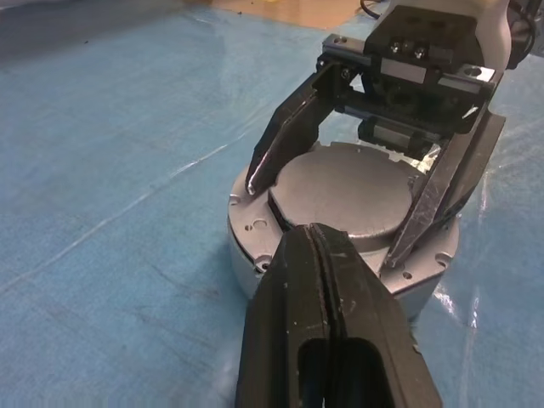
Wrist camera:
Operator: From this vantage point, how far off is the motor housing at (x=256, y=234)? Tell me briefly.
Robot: It's 13 centimeters away.
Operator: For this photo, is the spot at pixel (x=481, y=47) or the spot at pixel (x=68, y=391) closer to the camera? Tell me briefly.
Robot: The spot at pixel (x=68, y=391) is nearer.
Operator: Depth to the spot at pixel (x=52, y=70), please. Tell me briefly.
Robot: Its depth is about 32 centimeters.
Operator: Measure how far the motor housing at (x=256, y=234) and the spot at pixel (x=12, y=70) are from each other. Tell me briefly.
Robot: I get 35 centimeters.
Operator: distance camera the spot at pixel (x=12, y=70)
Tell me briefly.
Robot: I'd estimate 32 centimeters.
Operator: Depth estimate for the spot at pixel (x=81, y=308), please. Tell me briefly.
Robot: Roughly 14 centimeters.
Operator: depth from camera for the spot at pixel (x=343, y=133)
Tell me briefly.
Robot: It's roughly 25 centimeters from the lens.
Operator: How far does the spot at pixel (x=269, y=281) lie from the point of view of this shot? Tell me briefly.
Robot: The spot at pixel (x=269, y=281) sits about 7 centimeters away.
